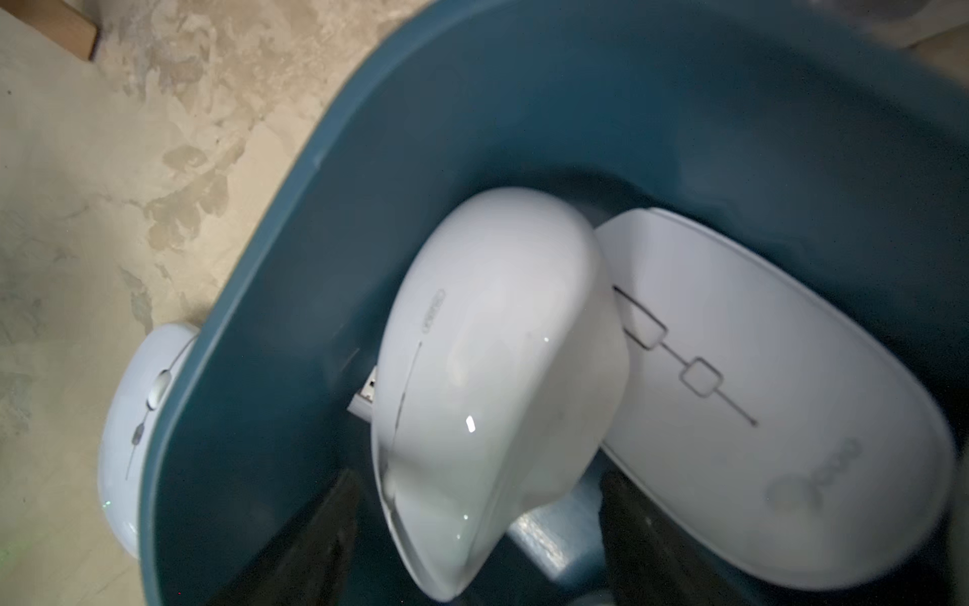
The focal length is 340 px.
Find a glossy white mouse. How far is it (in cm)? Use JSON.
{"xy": [156, 362], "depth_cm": 14.5}
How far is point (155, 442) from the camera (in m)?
0.078
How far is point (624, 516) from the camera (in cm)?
8.2
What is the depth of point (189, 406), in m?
0.077
